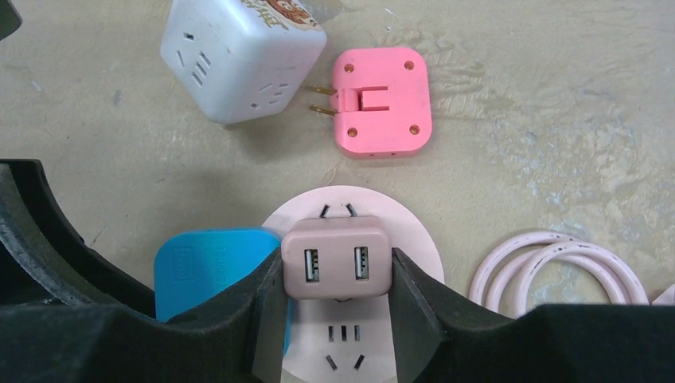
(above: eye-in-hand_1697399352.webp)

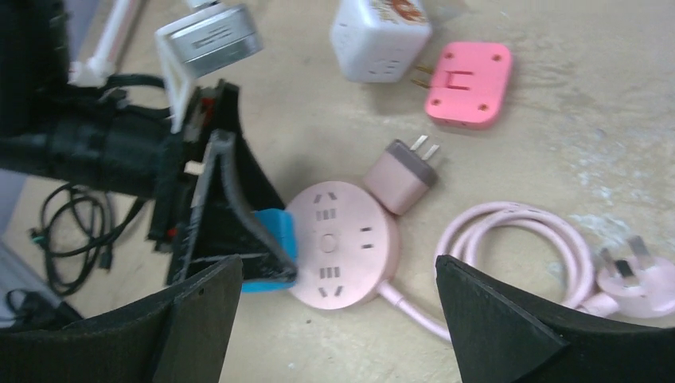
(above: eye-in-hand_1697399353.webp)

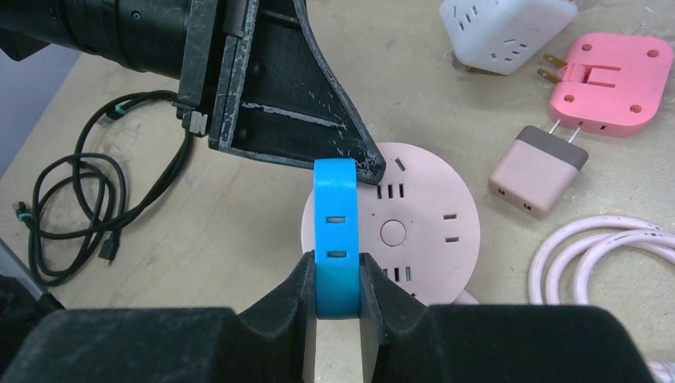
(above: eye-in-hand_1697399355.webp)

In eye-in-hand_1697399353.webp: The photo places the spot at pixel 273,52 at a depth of thirty-eight centimetres.
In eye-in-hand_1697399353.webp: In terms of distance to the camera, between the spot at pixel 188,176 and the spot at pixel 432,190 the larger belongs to the spot at pixel 432,190.
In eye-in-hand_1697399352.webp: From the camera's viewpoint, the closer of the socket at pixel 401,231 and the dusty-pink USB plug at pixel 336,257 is the dusty-pink USB plug.
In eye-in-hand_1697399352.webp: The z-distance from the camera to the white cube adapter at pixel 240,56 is fifteen centimetres.
